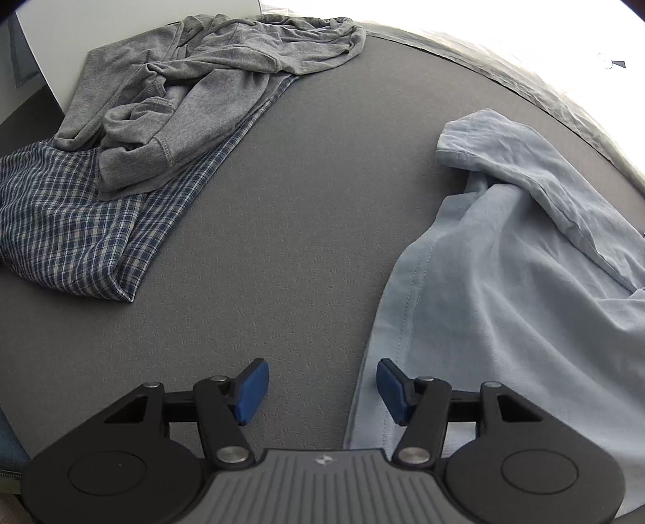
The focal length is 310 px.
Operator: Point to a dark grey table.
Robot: (291, 224)
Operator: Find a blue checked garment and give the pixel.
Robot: (72, 224)
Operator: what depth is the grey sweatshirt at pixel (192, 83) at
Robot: about 25.9 centimeters
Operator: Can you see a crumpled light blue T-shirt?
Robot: yes
